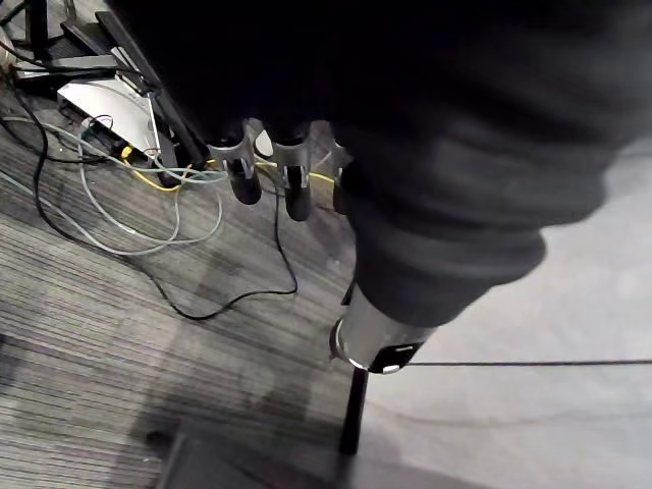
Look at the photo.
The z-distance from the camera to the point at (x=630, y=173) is 51.8cm.
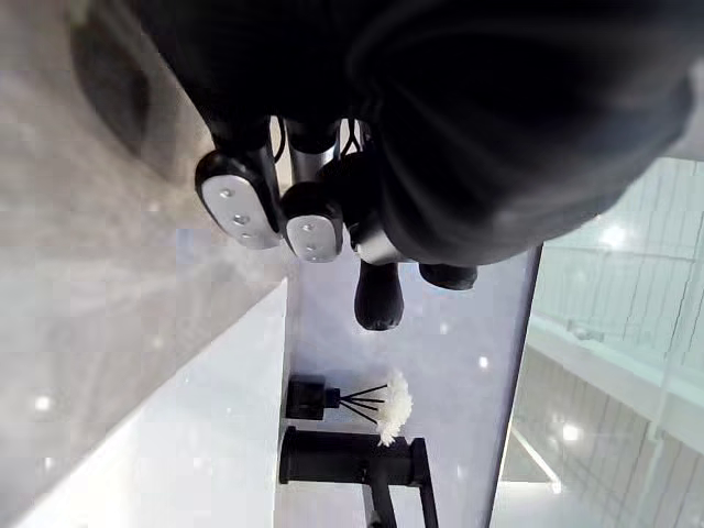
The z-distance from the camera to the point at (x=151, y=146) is 7.8cm.
